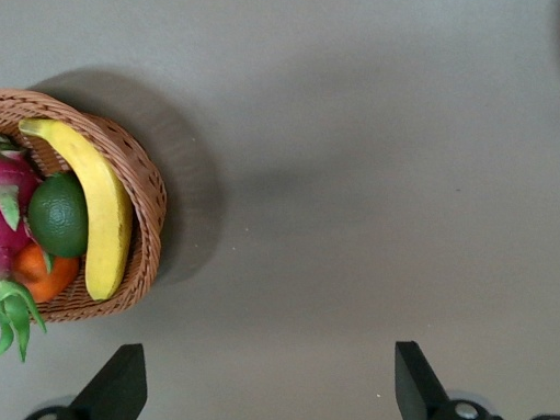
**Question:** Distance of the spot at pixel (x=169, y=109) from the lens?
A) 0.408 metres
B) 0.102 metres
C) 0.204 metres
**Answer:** A

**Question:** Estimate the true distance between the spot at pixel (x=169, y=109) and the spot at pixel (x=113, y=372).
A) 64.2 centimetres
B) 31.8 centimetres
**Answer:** B

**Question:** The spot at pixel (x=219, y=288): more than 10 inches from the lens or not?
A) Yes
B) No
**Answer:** A

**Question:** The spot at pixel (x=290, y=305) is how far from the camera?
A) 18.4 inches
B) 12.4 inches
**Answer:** A

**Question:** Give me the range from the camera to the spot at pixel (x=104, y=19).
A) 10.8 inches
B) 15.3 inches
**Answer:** B

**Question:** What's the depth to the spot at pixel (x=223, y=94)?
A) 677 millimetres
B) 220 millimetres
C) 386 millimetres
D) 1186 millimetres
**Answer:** C

